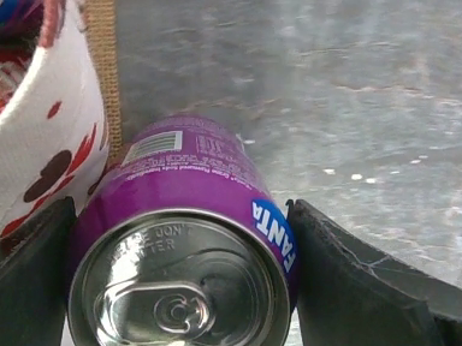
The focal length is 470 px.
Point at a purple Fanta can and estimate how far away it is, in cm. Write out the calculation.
Position in the image: (181, 304)
Opposite edges: (69, 256), (298, 265)
Size in pixels = √((298 − 69)² + (265 − 256)²) = 229 px
Actual size ≈ 5.8 cm
Depth = focal length × actual size ÷ size in pixels = 470 × 5.8 ÷ 229 = 11.9 cm
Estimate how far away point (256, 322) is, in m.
0.116
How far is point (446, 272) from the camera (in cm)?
23.7
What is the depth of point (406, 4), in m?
0.204
